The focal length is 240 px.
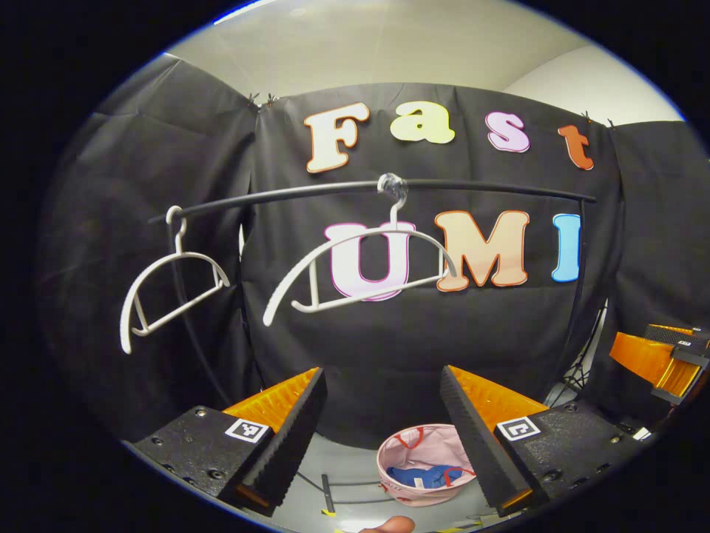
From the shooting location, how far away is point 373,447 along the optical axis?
87.4cm

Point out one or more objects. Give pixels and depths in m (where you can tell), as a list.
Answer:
- pink laundry hamper (421, 463)
- black rail (335, 189): 0.315 m

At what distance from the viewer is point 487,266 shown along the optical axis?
0.68 m

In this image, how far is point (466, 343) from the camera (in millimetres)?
719

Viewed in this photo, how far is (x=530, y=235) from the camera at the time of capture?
64.1cm

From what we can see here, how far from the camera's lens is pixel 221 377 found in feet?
2.23

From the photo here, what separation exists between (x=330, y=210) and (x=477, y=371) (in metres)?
0.87

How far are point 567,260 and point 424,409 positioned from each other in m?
0.88

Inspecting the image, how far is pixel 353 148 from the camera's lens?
76.9cm

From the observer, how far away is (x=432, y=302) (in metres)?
0.74

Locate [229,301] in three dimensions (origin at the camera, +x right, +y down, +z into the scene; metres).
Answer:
(-0.458, 0.139, 0.764)

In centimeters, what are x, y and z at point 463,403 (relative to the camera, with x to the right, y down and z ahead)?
(5.2, 7.9, 9.1)

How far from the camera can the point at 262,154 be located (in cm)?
82.0

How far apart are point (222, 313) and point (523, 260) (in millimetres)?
1067

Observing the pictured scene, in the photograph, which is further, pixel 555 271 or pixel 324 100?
pixel 324 100

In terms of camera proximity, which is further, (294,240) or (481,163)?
(294,240)

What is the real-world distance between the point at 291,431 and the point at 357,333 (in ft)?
2.42
